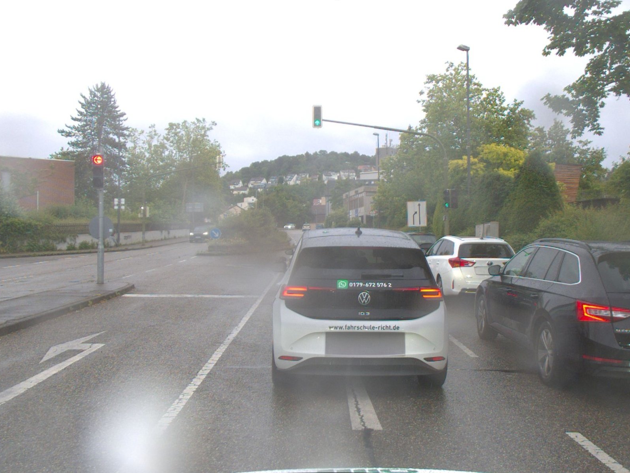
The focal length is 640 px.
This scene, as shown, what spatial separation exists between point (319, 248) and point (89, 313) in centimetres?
703

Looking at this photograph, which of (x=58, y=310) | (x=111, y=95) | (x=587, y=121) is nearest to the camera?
(x=58, y=310)

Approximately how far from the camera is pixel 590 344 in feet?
18.6

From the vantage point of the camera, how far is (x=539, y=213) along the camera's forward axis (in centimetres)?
2519

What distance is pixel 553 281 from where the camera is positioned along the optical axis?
21.5 ft

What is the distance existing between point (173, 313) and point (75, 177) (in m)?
73.4

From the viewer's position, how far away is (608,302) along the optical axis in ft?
18.9

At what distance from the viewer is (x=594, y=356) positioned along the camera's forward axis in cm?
576

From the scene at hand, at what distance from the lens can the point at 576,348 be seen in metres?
5.94

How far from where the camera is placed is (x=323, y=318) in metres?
5.83

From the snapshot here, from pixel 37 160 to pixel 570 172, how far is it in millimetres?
60514

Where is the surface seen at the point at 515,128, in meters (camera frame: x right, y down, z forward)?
(17.70, -9.07, 55.66)

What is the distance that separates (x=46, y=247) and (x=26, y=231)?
1.83 meters

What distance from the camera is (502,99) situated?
57051 millimetres

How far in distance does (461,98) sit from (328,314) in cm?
5019

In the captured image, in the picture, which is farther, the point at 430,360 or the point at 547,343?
the point at 547,343

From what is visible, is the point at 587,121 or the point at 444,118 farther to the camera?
the point at 444,118

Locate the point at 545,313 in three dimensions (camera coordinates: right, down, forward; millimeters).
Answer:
(2369, 759, 6462)

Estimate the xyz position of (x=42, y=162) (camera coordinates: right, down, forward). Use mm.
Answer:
(-32897, -8451, 77861)

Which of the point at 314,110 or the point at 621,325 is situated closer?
the point at 621,325

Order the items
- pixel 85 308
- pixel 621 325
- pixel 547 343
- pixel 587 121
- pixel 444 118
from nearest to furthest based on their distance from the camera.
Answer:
pixel 621 325
pixel 547 343
pixel 85 308
pixel 587 121
pixel 444 118

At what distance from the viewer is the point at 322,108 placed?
29.1m

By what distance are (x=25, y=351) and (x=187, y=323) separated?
296 centimetres
